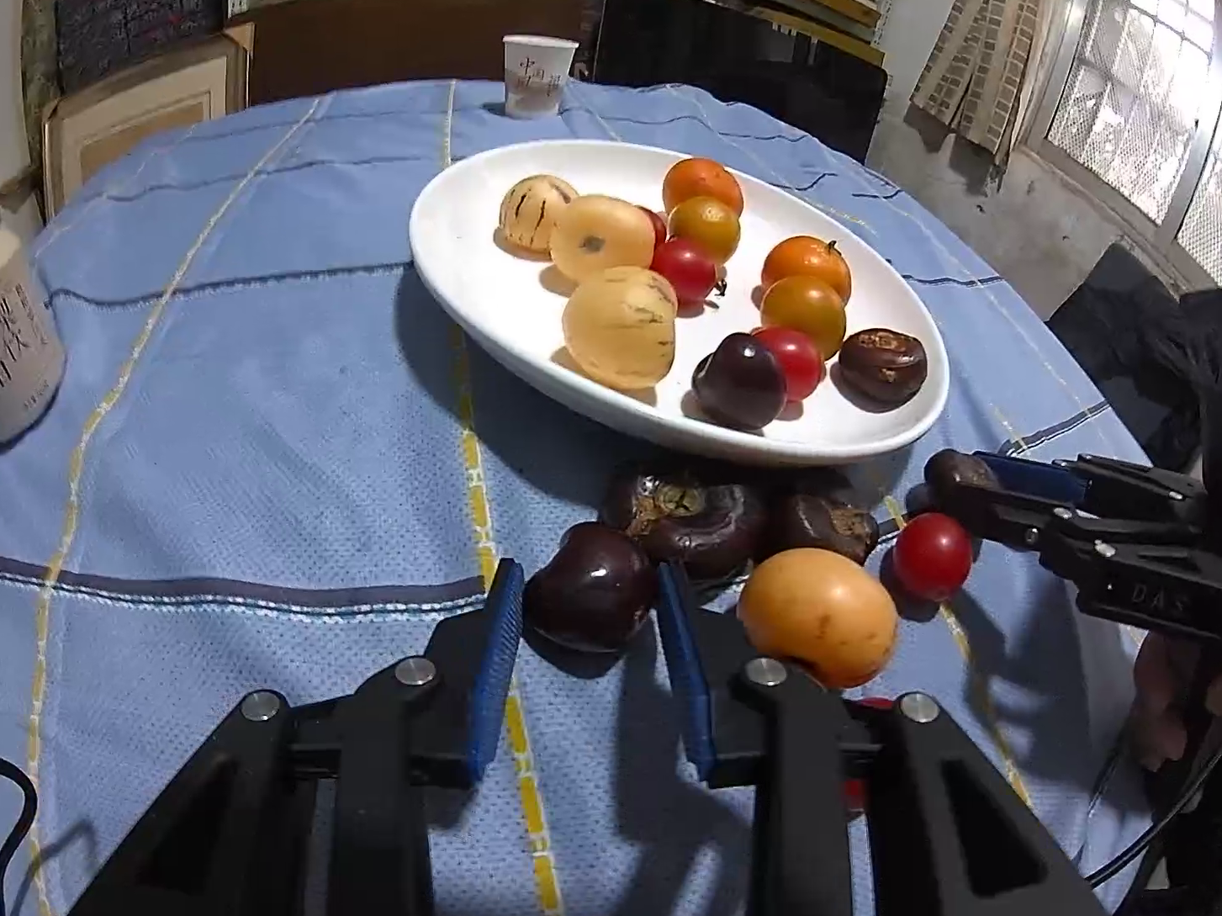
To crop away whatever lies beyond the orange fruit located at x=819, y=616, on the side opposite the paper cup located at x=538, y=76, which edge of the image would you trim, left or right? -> right
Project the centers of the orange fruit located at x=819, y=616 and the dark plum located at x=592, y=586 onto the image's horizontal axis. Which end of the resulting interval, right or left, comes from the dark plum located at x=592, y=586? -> left
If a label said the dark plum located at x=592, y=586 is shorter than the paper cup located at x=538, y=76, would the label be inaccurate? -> no
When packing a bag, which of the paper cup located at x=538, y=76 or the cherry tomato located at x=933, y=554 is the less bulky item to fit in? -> the cherry tomato
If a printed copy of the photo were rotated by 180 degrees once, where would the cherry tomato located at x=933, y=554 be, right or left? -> left
